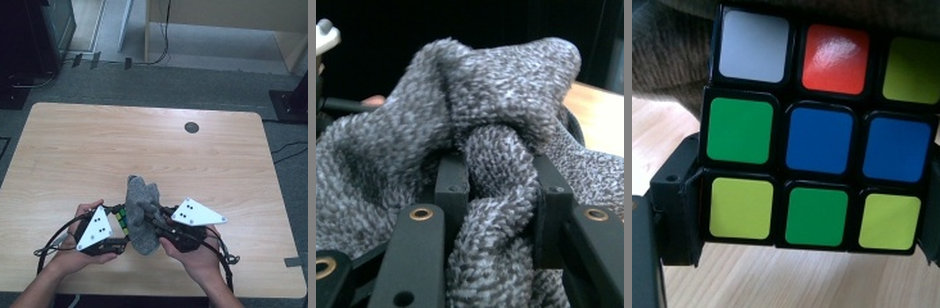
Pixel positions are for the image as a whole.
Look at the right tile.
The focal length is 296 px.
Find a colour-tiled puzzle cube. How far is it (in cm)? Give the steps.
Pixel: (818, 139)
Endpoints: (701, 120), (926, 154)
Size in the image = sqrt((926 - 701)^2 + (154 - 120)^2) = 228 px
Physical size ≈ 6.0 cm
Depth = focal length * physical size / size in the image = 296 * 6.0 / 228 = 7.8 cm
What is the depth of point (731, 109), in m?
0.075
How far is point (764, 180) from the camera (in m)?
0.078
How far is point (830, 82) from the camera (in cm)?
7.4
